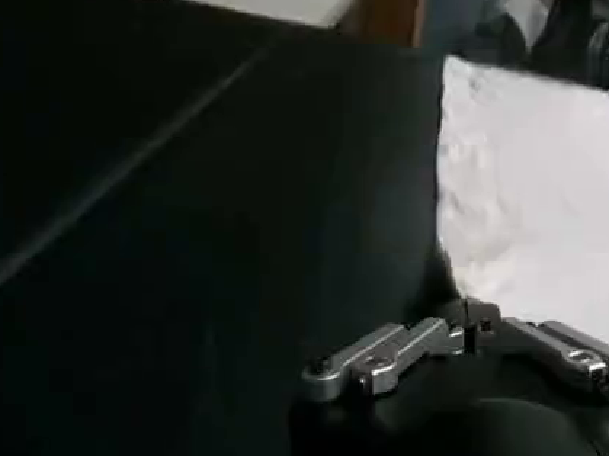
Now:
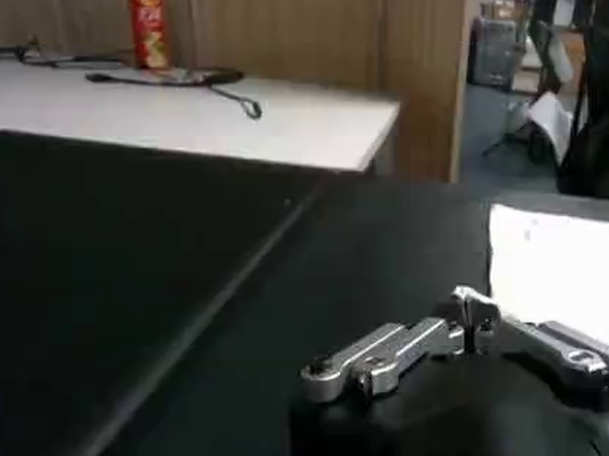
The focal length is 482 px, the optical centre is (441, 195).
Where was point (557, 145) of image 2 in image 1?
[527, 41]
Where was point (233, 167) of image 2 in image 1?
[197, 11]
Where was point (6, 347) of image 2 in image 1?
[13, 124]
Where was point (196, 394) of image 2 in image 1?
[175, 168]
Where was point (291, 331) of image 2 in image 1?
[251, 137]
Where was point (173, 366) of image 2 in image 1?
[155, 150]
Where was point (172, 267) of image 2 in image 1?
[146, 84]
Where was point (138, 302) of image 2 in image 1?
[119, 106]
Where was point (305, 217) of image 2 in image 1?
[266, 58]
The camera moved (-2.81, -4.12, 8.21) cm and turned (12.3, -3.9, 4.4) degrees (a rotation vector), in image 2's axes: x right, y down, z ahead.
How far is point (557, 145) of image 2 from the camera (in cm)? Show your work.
Match in image 1: (527, 41)
Lens distortion: small
Without the rotation = (527, 41) rotated by (-12.3, 3.9, -4.4) degrees = (549, 141)
Parallax in x = 549 - 557 = -8 px, too small to triangulate
Depth by eye ≈ 339.8 cm
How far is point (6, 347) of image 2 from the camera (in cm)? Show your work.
Match in image 1: (13, 124)
Lens distortion: small
Without the rotation = (13, 124) rotated by (-12.3, 3.9, -4.4) degrees = (69, 259)
Parallax in y = 259 - 347 = -88 px
Pixels from centre = 259 - 195 = 64 px
Depth = (focal length * move down - pixels from centre * move ahead) / parallax = (482 * (-4.12) - 64 * 8.21) / (-88) = (-1985.84 - 525.44) / (-88) = -2511.28 / (-88) = 28.5 cm
